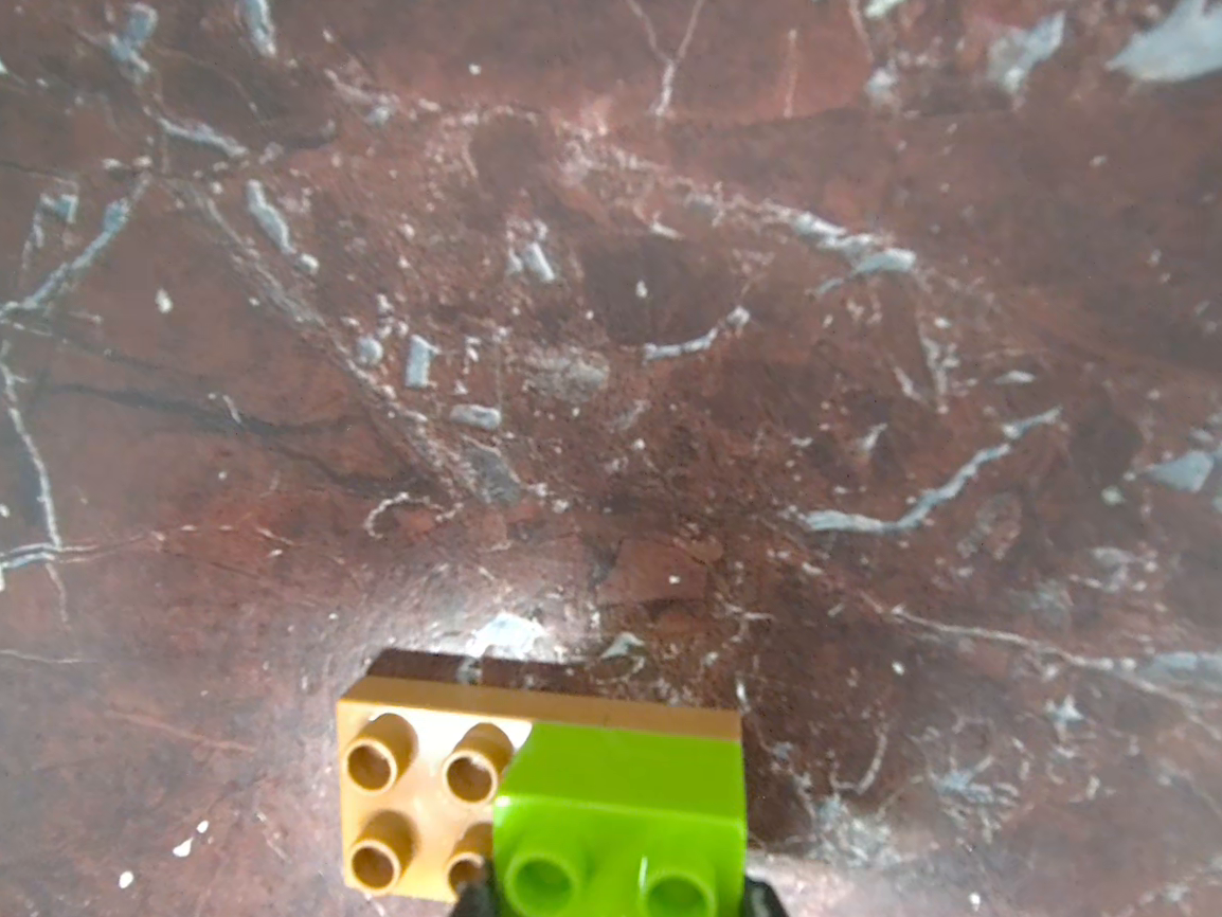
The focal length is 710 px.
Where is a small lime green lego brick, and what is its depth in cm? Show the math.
Pixel: (618, 809)
Endpoints: (498, 885), (739, 904)
Size in the image = √((739 − 498)² + (904 − 885)²) = 242 px
Real size ≈ 2.9 cm
Depth = focal length × real size ÷ size in the image = 710 × 2.9 ÷ 242 = 8.5 cm
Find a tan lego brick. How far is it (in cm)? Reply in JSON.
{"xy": [428, 739], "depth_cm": 11.0}
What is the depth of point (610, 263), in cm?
10.5
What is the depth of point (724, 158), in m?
0.10
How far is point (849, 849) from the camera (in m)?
0.12
